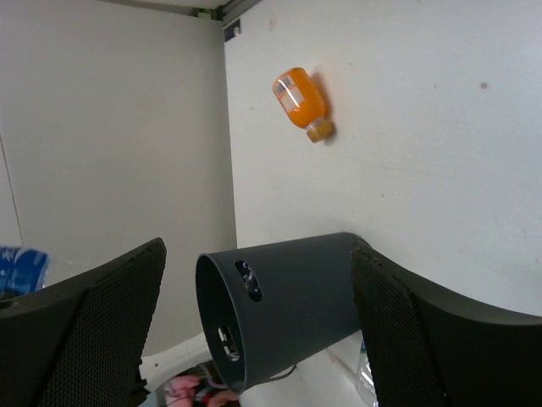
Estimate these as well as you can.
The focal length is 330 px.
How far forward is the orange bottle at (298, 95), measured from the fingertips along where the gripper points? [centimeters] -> 39.4 centimeters.
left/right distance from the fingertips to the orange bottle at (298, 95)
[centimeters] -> 4.7 centimeters to the right.
